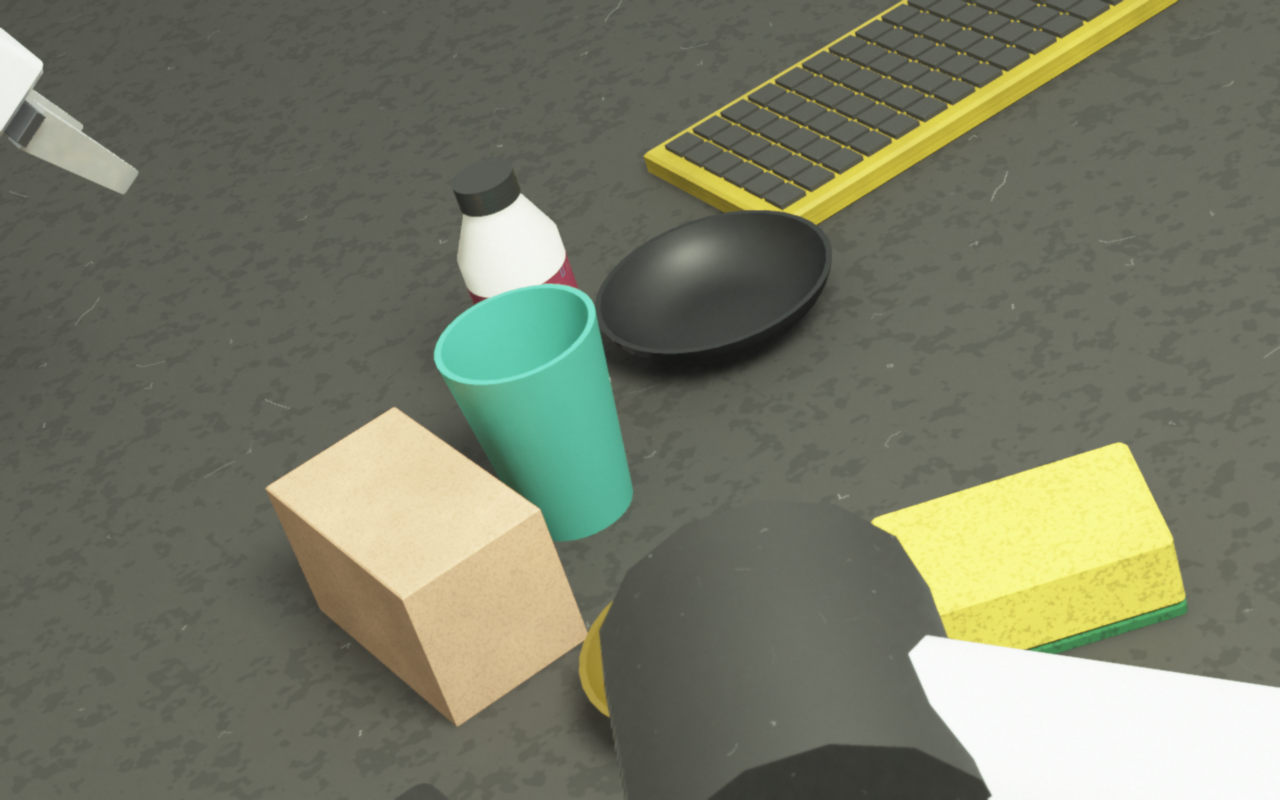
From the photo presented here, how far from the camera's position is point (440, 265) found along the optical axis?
149.0 cm

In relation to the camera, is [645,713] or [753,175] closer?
[645,713]

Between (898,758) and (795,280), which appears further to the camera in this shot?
(795,280)

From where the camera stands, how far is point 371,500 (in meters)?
1.193

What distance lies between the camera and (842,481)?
4.044 feet

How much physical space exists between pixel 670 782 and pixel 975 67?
0.836 meters

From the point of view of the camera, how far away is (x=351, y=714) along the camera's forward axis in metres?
1.197

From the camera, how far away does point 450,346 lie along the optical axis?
1.237m

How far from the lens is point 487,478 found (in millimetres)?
1181

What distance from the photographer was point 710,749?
69.0 cm

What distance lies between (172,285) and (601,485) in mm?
414

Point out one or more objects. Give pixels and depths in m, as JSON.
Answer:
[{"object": "sponge", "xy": [1047, 555], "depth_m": 1.089}, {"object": "bowl", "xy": [715, 287], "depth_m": 1.386}]

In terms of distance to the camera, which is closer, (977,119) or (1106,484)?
(1106,484)

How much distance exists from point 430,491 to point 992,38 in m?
0.477

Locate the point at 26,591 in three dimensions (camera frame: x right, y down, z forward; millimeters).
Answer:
(-300, 94, 1347)

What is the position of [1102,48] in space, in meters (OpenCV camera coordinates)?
(0.248, -0.189, 1.477)

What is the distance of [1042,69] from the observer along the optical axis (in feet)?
4.780

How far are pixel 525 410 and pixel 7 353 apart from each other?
46.2cm
